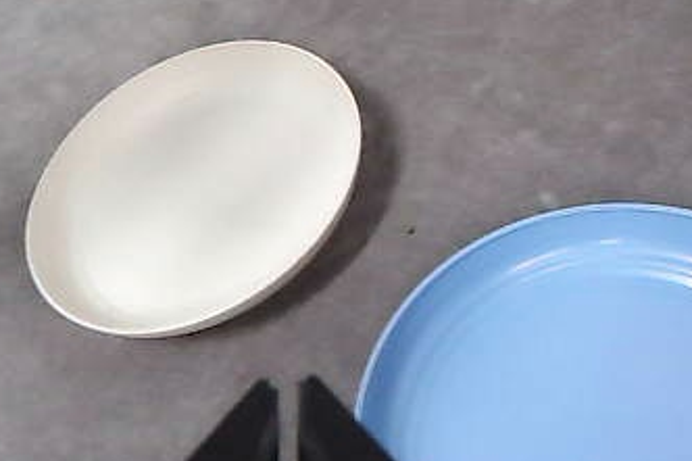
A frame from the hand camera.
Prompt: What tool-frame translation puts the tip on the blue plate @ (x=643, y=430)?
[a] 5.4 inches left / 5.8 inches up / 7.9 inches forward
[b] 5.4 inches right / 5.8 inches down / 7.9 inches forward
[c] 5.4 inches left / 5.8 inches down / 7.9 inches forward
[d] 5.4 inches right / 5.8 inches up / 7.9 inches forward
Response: [b] 5.4 inches right / 5.8 inches down / 7.9 inches forward

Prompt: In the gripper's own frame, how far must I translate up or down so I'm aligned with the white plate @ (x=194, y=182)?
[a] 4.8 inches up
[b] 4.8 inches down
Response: [b] 4.8 inches down

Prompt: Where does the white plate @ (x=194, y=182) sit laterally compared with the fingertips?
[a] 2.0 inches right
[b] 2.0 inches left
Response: [b] 2.0 inches left

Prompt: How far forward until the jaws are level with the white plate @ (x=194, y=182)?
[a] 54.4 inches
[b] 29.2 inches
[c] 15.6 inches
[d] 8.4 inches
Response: [c] 15.6 inches

